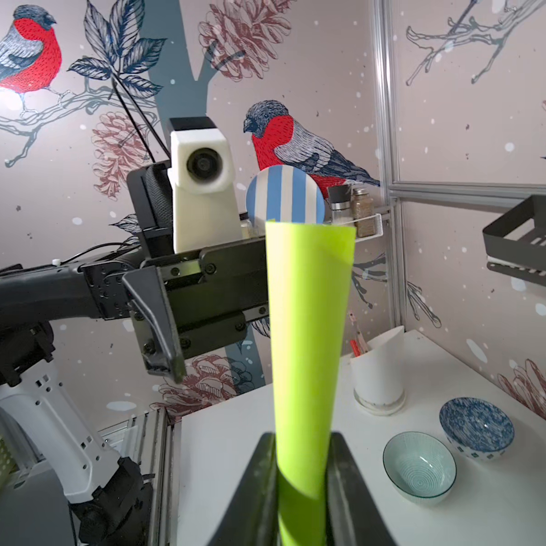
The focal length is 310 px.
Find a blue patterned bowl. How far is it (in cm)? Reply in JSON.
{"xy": [476, 427], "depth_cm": 59.4}
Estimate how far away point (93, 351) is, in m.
0.735
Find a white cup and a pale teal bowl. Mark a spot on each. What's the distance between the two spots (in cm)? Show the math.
White cup: at (378, 376), depth ≈ 64.1 cm
Pale teal bowl: at (420, 468), depth ≈ 52.7 cm
Difference in the image plane ≈ 11.9 cm
Depth difference = 64.1 − 52.7 = 11.4 cm
Distance = √(difference in the image plane² + depth difference²) = √(11.9² + 11.4²) = 16.5 cm
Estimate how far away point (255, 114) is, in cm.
73.3
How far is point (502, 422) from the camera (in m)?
0.562
